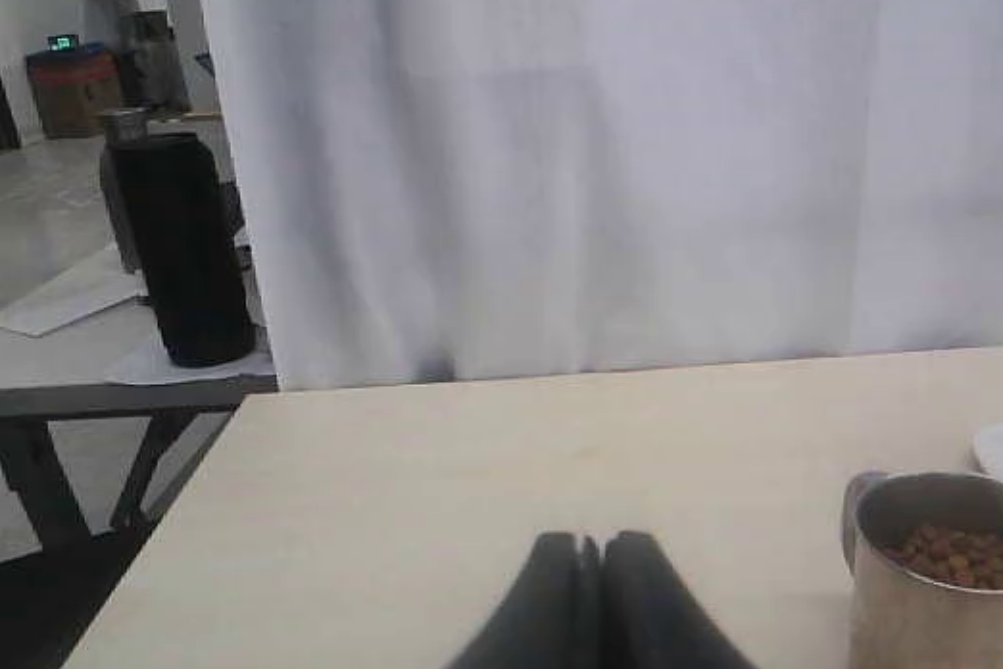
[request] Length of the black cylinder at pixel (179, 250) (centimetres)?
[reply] 18.5 cm
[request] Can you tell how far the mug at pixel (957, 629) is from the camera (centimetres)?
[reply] 33.8 cm
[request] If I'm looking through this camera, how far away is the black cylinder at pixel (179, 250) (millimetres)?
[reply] 744 mm
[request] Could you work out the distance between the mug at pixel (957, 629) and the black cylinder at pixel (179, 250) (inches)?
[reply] 25.3 in
